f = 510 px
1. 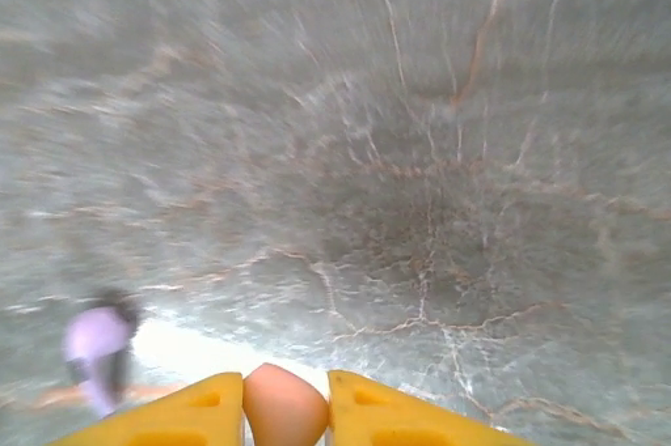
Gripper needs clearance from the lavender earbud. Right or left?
Right.
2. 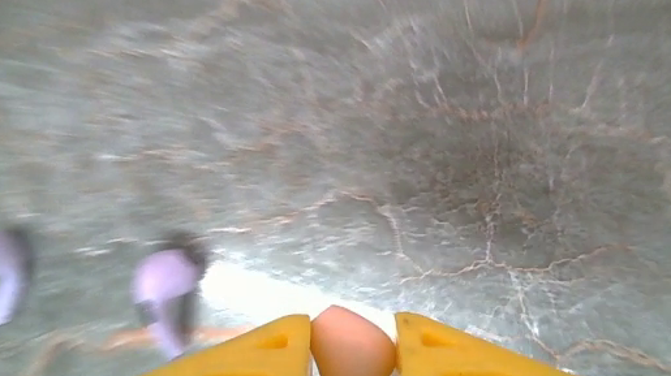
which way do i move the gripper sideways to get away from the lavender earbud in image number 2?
Right.
